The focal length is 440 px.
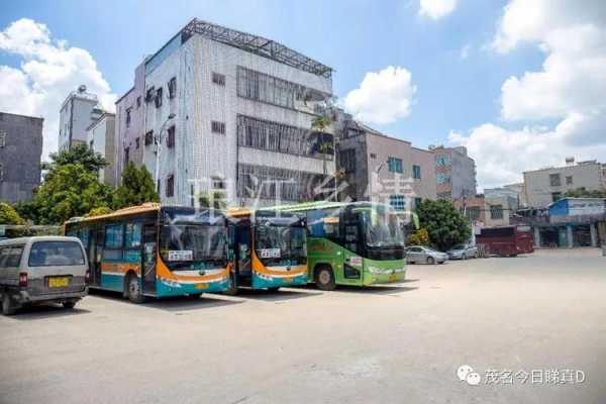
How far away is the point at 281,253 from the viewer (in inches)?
589

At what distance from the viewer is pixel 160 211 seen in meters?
12.3

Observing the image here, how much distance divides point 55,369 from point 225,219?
7.80 meters

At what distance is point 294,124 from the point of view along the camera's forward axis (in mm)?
32875

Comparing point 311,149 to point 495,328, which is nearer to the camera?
point 495,328

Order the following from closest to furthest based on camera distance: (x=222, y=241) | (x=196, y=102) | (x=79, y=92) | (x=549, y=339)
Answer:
(x=549, y=339) → (x=222, y=241) → (x=196, y=102) → (x=79, y=92)

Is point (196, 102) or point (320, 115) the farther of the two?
point (320, 115)

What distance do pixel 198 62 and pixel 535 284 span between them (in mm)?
21961

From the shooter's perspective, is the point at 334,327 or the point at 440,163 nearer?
the point at 334,327

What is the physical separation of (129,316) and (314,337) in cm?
534

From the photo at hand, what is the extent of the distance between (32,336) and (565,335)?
31.9ft

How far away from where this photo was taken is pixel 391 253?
1583 cm

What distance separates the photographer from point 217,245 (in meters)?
13.2

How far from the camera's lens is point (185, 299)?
14180mm

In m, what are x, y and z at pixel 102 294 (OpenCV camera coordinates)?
(-7.28, 3.36, 16.14)

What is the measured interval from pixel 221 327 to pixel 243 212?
650 centimetres

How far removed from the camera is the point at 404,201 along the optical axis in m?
43.4

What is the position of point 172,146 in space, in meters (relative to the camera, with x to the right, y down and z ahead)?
(-8.41, -3.54, 28.58)

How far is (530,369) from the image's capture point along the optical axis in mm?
5762

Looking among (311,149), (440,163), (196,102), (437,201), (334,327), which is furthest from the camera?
(440,163)

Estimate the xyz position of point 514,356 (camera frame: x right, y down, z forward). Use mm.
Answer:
(3056, 2224, 6418)

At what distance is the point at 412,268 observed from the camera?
30234 mm

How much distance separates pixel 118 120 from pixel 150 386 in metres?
37.1
